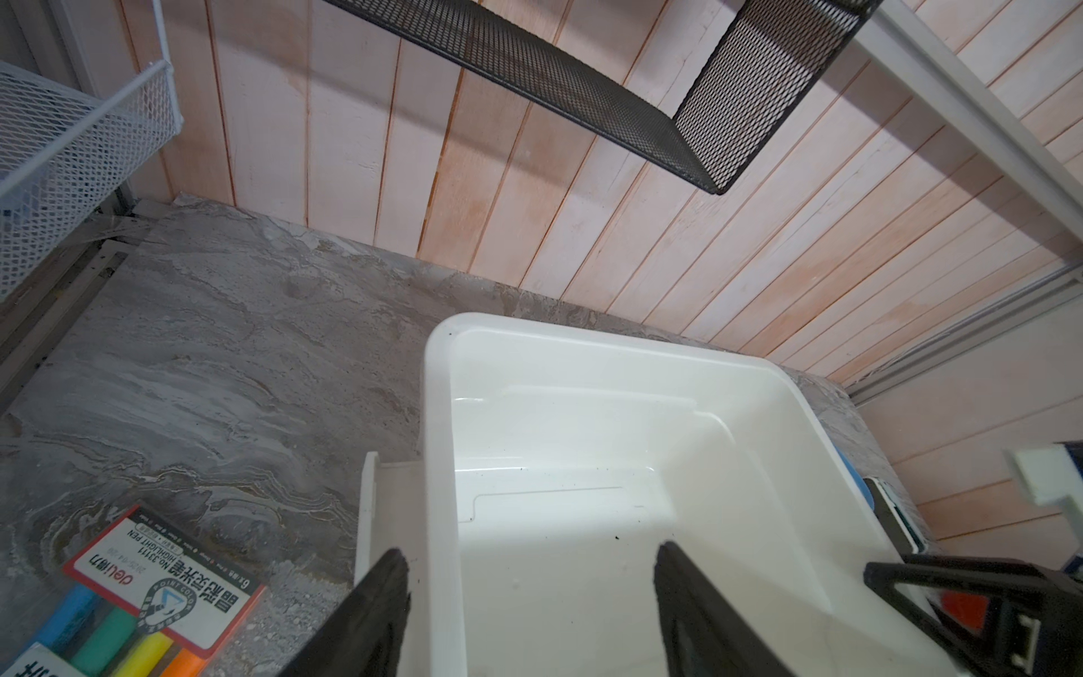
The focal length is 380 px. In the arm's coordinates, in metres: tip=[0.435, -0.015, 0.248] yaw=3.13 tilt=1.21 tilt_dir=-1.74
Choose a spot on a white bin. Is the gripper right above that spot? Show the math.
White bin: pixel (603, 445)
Going straight down, the gripper lands at: (461, 610)
Gap right in the picture ≈ 0.156 m
Gap up in the picture ≈ 0.148 m
Picture right, in the arm's axes = (cos(yaw), sin(yaw)) = (cos(3.13), sin(3.13)) = (-1.000, 0.012)
Picture up, in the arm's axes = (-sin(yaw), cos(yaw)) = (-0.012, -1.000)
Move = gap right × picture right + gap up × picture up = 0.156 × (-1.000, 0.012) + 0.148 × (-0.012, -1.000) = (-0.158, -0.146) m
Target = tip + move = (0.435, -0.015) + (-0.158, -0.146) = (0.277, -0.161) m
Distance to move = √((-0.158)² + (-0.146)²) = 0.215 m
Lined up (within 0.02 m)? 0.215 ≥ 0.02, so no
